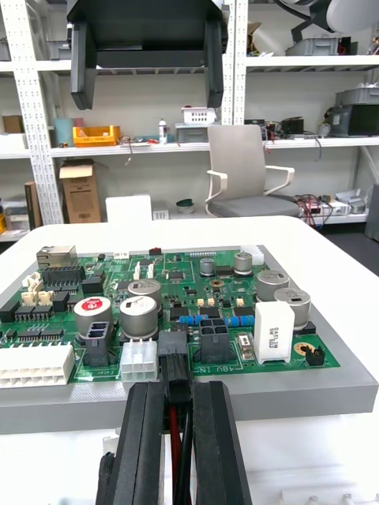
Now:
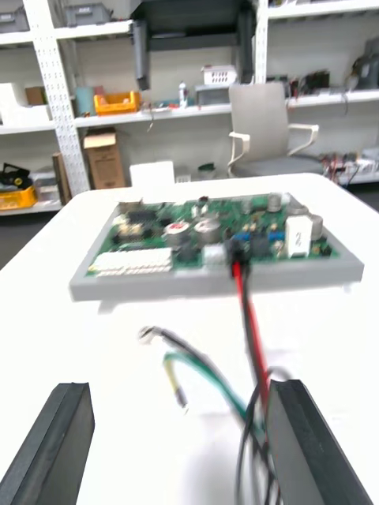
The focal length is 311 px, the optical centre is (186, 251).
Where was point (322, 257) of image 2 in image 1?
[311, 365]
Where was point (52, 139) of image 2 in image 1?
[27, 167]
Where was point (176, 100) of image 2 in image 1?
[156, 136]
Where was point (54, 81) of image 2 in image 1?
[33, 111]
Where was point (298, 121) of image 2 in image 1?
[275, 163]
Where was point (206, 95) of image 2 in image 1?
[185, 133]
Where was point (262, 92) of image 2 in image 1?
[240, 133]
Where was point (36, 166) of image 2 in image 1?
[8, 194]
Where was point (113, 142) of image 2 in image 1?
[89, 174]
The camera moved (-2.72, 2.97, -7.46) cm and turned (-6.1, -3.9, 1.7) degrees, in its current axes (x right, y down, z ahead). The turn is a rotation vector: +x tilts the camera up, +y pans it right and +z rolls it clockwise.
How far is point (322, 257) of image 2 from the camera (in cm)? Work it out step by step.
Match in image 1: (311, 365)
Lens distortion: small
Without the rotation = (311, 365) rotated by (6.1, 3.9, -1.7) degrees = (335, 328)
Shift in y = 328 − 257 = 71 px
Pixels from centre = 328 − 251 = 77 px
Depth = (focal length × move down − pixels from centre × move ahead) / shift = (311 × 2.97 − 77 × (-7.46)) / 71 = (923.67 − (-574.42)) / 71 = 1498.09 / 71 = 21.1 cm
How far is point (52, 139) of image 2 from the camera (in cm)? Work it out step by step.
Match in image 1: (27, 167)
Lens distortion: small
Without the rotation = (27, 167) rotated by (6.1, 3.9, -1.7) degrees = (45, 138)
Shift in x = 45 − 52 = -7 px, too small to triangulate
Depth ≈ 268.5 cm
